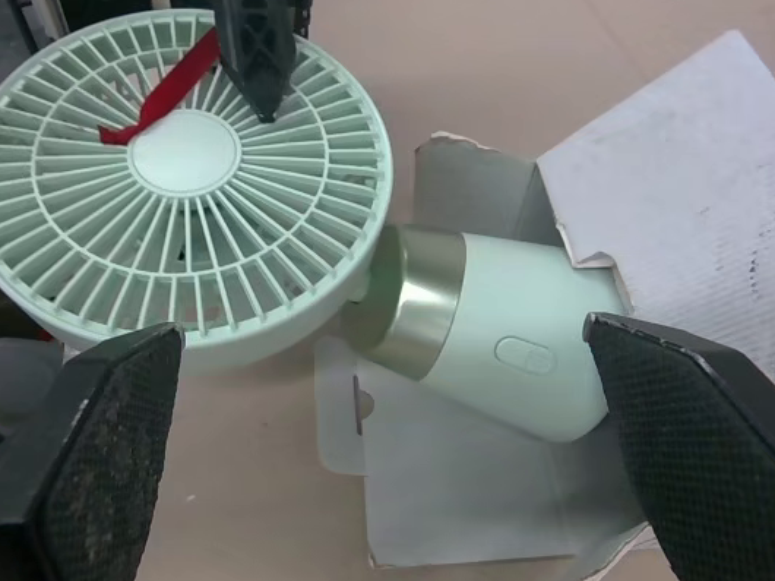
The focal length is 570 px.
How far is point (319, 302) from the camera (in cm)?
17.6
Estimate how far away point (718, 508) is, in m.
0.066
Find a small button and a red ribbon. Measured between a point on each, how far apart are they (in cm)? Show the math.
Small button: at (534, 359), depth ≈ 17.8 cm
Red ribbon: at (202, 54), depth ≈ 20.5 cm
Difference in the image plane ≈ 15.3 cm
Depth difference = 20.5 - 17.8 = 2.7 cm
Total distance = sqrt(difference in the image plane^2 + depth difference^2) = sqrt(15.3^2 + 2.7^2) = 15.5 cm
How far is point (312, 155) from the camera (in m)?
0.197
